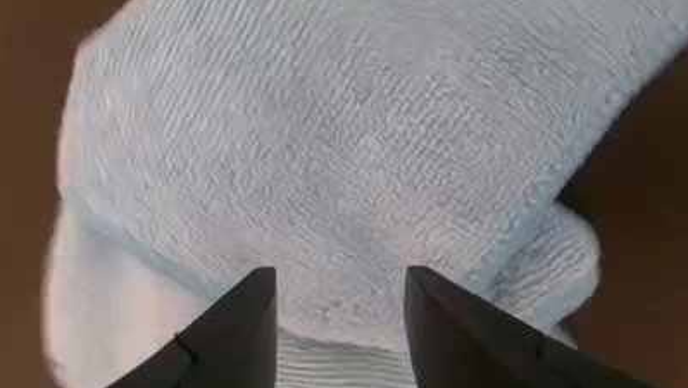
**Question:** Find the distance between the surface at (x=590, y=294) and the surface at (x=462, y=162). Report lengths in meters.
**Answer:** The distance is about 0.047 m.

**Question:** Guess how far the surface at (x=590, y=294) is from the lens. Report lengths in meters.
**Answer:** 0.139 m or so.

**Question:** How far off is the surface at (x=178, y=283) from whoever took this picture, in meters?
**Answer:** 0.136 m.

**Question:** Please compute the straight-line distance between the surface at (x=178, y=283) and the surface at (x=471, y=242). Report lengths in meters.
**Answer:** I get 0.071 m.

